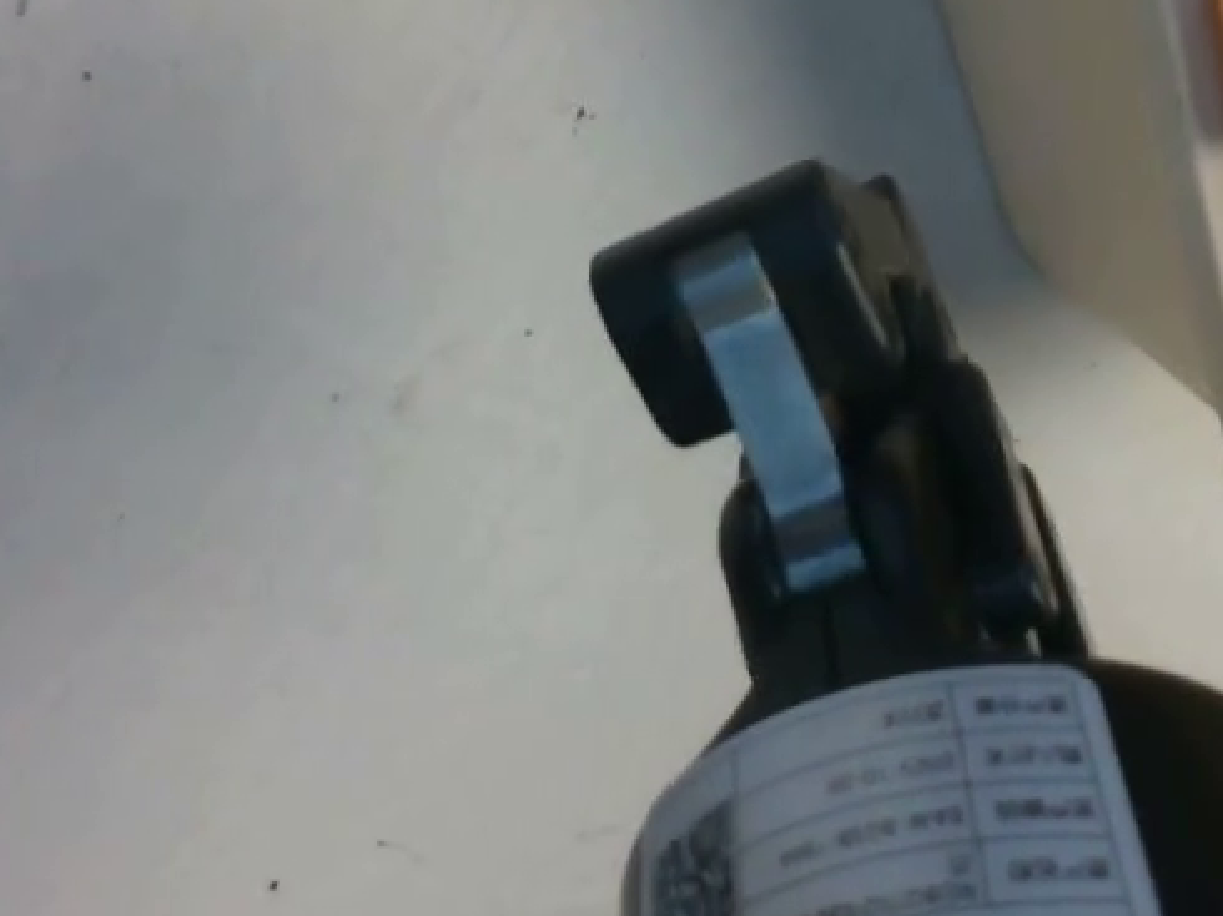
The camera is 34.9cm above the tabletop.
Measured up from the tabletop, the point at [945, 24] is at 0.0cm.
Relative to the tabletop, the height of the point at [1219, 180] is 13.2cm.
